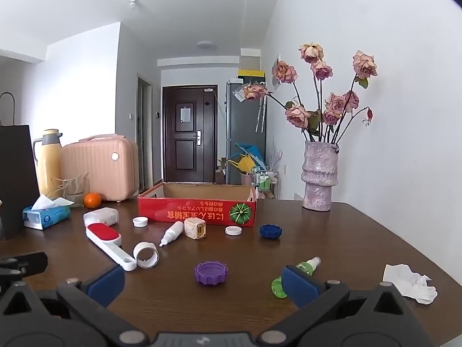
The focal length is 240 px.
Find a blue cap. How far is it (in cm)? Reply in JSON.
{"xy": [268, 230], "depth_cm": 57.5}
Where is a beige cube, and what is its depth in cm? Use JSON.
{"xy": [195, 226], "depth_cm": 55.0}
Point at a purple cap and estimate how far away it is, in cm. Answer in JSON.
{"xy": [209, 273], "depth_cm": 38.9}
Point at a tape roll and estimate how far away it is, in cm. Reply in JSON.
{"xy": [150, 262], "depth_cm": 43.8}
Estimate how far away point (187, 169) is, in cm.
516.5
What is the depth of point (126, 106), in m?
3.146
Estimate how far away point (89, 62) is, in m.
2.595
